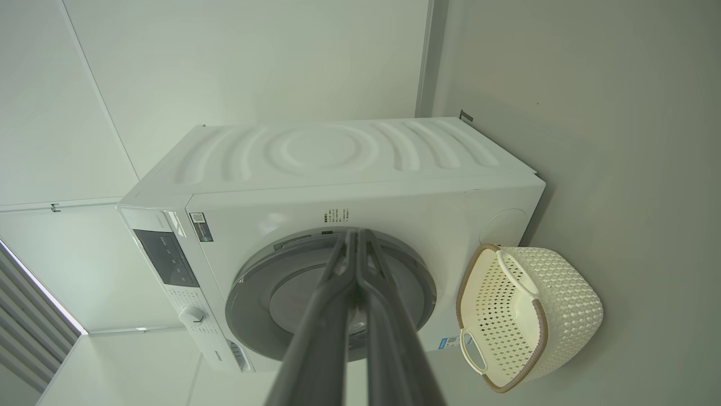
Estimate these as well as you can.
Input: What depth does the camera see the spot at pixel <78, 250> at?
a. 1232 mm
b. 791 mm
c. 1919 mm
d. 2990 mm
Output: a
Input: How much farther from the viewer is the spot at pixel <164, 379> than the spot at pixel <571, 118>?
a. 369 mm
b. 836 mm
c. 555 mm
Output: b
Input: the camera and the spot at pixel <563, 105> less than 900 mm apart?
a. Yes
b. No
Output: a
